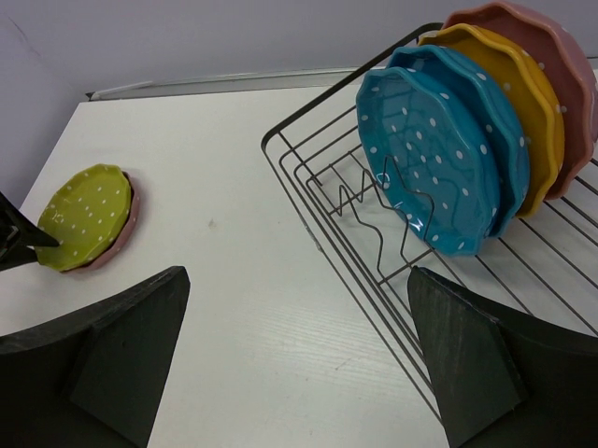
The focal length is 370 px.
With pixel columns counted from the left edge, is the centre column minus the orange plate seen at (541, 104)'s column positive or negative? Negative
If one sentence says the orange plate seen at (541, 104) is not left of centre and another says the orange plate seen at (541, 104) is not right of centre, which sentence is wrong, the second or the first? The second
